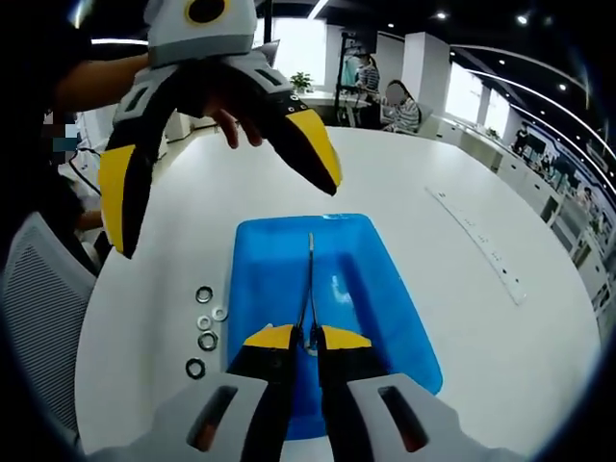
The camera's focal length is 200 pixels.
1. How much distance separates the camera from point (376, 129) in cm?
211.4 cm
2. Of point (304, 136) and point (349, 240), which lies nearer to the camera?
Point (304, 136)
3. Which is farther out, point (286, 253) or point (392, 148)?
Point (392, 148)
